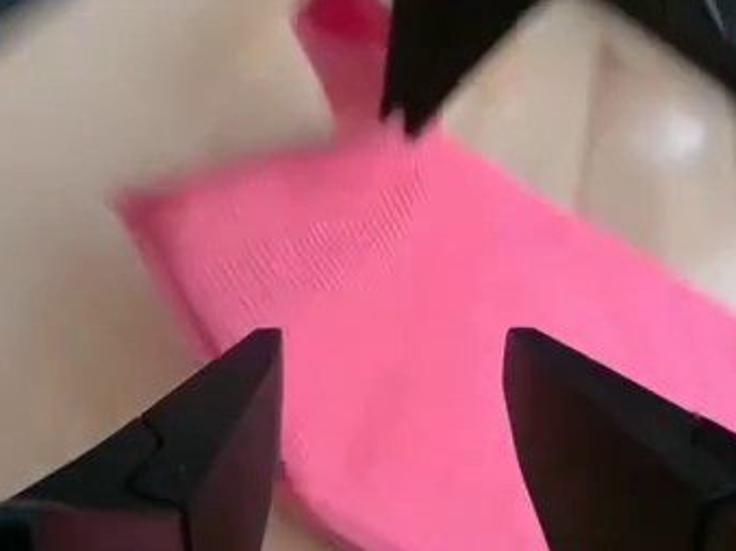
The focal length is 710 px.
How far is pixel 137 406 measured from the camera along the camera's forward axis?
0.161 m

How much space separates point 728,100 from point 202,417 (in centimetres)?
42.7

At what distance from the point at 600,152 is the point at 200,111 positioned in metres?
0.185

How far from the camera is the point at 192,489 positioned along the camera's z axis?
0.061 metres

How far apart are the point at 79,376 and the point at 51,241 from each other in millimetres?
36

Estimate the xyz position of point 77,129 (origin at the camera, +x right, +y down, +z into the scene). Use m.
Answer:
(-0.082, -0.041, 0.192)

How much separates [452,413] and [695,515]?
0.438 feet

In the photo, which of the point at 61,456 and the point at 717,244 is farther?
the point at 717,244

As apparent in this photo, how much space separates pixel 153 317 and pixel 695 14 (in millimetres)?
373

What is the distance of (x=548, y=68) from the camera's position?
33.6 centimetres

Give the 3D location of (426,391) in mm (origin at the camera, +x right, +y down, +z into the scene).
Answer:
(16, 31, 194)

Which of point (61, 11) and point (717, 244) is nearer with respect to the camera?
point (61, 11)

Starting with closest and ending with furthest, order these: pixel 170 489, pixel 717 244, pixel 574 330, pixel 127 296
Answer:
pixel 170 489, pixel 127 296, pixel 574 330, pixel 717 244

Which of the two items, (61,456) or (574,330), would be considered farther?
(574,330)

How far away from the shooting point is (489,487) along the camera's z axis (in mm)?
191

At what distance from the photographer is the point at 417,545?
17.2 centimetres

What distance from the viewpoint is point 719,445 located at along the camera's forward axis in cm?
7.1

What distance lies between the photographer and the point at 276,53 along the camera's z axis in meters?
0.249

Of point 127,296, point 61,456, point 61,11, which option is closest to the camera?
point 61,456

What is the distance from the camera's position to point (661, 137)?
352 millimetres

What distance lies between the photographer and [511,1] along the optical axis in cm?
12.9

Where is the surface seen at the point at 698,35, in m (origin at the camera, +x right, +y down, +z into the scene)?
(0.193, -0.141, 0.411)

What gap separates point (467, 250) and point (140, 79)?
0.383 ft
